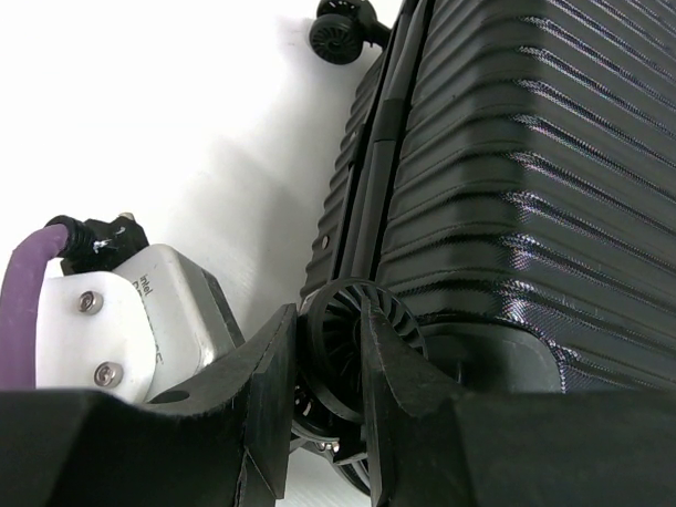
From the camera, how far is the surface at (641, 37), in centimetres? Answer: The camera is 25.5 centimetres from the surface at (641, 37).
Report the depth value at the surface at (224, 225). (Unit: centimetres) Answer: Around 35.1 centimetres.
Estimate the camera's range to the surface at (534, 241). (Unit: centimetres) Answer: About 18.6 centimetres.
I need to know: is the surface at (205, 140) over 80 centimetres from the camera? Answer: No.
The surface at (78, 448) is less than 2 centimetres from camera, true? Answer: No.
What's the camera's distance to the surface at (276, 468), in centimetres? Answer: I'd estimate 9.7 centimetres.
